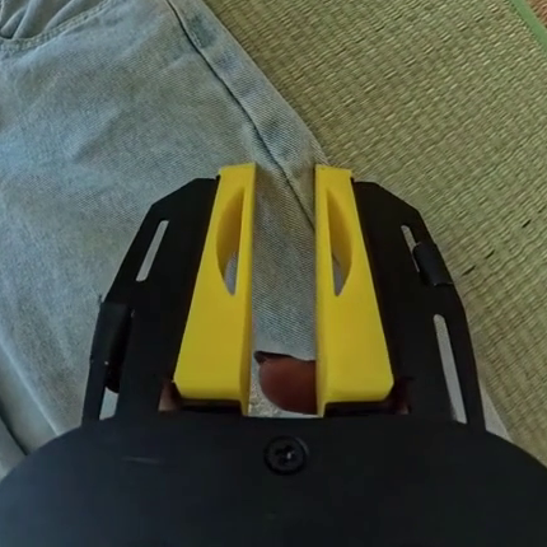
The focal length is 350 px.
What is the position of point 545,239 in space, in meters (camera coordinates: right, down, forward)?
(0.162, -0.011, 0.177)

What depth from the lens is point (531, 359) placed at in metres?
0.187

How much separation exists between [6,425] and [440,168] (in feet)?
1.157

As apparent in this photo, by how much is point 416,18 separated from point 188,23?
5.68 inches

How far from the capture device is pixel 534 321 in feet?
0.604

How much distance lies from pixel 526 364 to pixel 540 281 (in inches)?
2.05

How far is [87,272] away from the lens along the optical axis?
0.204m

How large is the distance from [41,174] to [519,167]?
303mm

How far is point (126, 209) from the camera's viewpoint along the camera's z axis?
0.196 m

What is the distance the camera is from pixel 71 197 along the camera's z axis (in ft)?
0.654

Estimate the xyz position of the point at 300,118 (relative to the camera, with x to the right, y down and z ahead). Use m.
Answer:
(0.015, -0.082, 0.177)

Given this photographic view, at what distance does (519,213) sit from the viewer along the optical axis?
176mm

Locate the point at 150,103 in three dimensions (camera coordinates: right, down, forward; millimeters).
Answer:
(-75, -97, 186)

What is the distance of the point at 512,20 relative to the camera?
6.21 inches

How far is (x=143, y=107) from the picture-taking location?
187mm

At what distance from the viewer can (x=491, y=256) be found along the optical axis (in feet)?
0.597

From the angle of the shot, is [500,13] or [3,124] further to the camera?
[3,124]

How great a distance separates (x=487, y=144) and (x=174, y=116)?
18.5cm

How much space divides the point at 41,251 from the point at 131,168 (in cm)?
8.6
